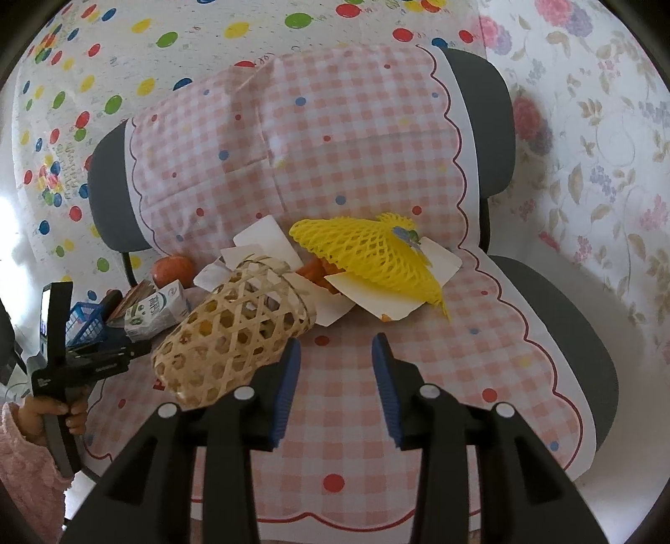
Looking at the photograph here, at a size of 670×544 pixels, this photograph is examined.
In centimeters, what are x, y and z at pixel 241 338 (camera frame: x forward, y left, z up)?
(18.1, 6.9, -4.1)

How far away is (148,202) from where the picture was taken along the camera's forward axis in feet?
1.149

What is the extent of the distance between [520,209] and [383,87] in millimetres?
467

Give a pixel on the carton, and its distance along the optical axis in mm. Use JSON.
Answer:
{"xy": [157, 310], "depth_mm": 296}

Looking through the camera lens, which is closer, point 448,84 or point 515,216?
point 448,84

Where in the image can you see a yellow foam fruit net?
[373, 255]

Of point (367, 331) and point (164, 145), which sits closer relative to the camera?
point (367, 331)

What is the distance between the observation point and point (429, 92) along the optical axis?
11.05 inches

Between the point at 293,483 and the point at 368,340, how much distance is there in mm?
158

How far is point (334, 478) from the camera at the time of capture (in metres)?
0.148

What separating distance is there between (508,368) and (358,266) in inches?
7.27

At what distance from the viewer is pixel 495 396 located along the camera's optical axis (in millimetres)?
179

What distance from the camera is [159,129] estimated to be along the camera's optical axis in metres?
0.303

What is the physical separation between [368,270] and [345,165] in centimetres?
17.1

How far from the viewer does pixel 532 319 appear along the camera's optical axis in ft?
0.762

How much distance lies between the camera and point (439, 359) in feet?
0.742

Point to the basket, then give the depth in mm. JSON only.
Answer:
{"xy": [235, 335], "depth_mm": 175}

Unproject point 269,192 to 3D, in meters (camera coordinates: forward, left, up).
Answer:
(0.355, 0.096, 0.132)

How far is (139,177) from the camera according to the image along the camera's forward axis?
33.2 cm

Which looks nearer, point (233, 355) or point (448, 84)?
point (233, 355)
